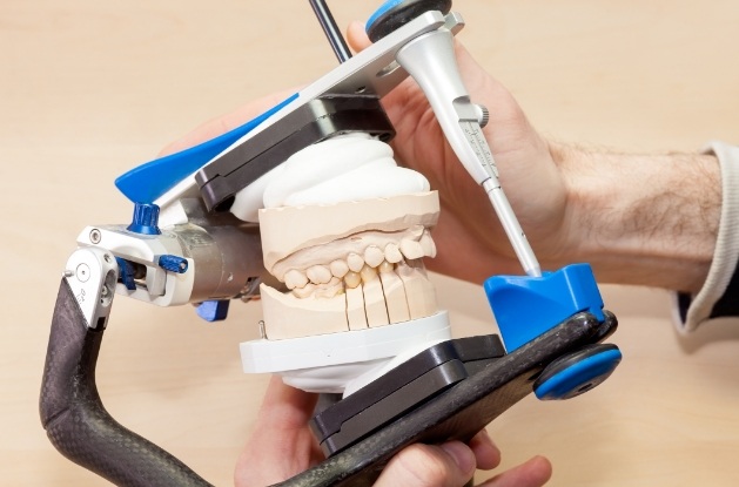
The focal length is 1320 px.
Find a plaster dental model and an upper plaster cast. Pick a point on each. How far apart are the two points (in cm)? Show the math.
Plaster dental model: at (347, 256), depth ≈ 44.5 cm
Upper plaster cast: at (330, 176), depth ≈ 44.8 cm
Difference in the image plane ≈ 2.8 cm
Depth difference = 44.8 - 44.5 = 0.3 cm
Straight-line distance = sqrt(difference in the image plane^2 + depth difference^2) = sqrt(2.8^2 + 0.3^2) = 2.8 cm
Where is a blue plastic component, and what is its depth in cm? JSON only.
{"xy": [183, 163], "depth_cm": 47.8}
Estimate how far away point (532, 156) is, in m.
0.548
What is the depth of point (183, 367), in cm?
60.7
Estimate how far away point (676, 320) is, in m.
0.621
